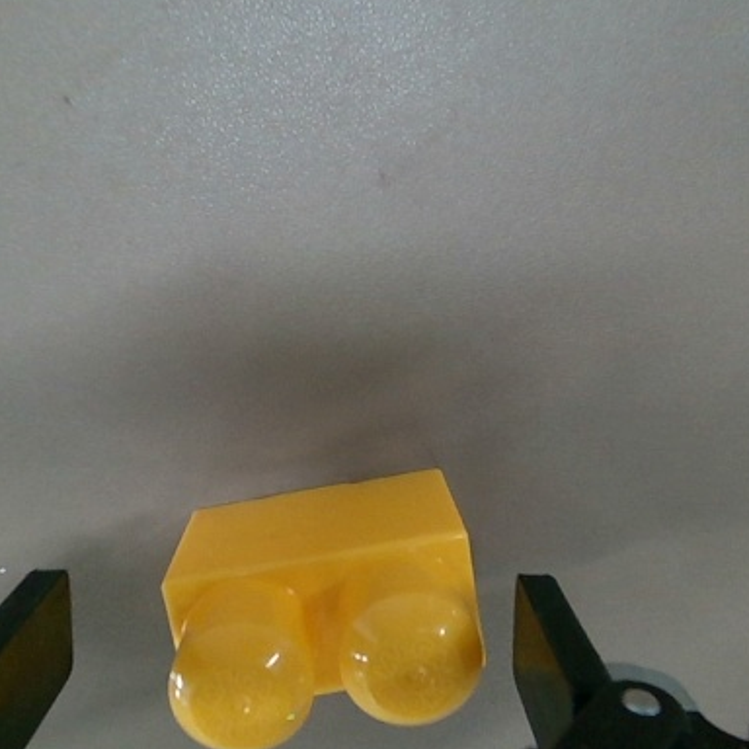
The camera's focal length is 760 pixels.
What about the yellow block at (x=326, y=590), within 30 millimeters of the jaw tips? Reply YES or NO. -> YES
